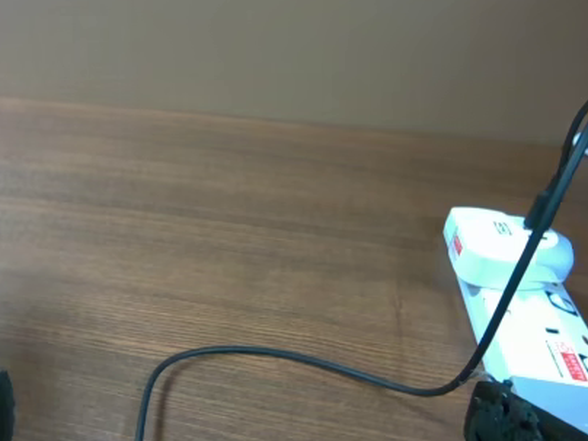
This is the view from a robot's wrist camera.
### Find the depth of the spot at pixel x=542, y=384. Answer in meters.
roughly 0.262 meters

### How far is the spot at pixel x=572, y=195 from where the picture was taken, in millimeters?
roughly 497 millimeters

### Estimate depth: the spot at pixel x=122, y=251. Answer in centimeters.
roughly 35.3 centimeters

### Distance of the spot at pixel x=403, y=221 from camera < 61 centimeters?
yes

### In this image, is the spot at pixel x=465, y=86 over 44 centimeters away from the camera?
yes

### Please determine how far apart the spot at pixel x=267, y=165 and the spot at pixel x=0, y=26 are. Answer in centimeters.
roughly 37.7 centimeters

